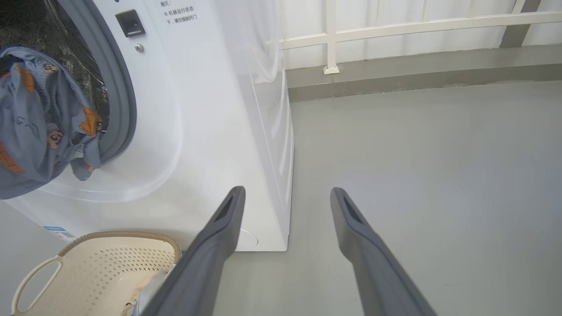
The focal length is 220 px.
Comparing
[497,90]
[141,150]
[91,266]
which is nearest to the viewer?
[141,150]

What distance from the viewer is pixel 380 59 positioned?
1.024 meters

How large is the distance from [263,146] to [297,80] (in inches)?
30.35

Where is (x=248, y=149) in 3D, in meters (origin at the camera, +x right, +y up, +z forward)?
(-0.042, 0.011, 0.276)

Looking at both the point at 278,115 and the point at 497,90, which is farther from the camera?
the point at 497,90

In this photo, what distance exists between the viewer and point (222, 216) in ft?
0.259

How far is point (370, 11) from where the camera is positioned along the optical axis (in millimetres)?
838

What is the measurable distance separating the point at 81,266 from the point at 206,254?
0.587 metres

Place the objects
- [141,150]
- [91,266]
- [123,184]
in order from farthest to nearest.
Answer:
[91,266], [123,184], [141,150]

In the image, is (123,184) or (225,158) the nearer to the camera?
(225,158)

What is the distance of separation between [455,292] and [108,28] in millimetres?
634

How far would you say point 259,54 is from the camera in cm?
31.2

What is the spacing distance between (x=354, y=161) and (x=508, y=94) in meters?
0.709

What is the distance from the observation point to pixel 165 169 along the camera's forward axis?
0.324 metres

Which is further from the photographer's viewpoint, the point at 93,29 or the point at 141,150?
the point at 141,150

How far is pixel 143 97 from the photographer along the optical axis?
25.7 centimetres

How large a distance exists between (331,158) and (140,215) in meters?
0.522

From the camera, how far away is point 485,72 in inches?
32.54

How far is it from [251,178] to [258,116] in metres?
0.090

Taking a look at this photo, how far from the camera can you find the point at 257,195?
1.102ft

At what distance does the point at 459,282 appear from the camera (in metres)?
0.376

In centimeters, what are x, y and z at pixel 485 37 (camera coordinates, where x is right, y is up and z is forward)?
(92.6, 54.7, 91.4)

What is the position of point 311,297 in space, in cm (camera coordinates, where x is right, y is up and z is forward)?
(5.7, -26.6, 40.3)
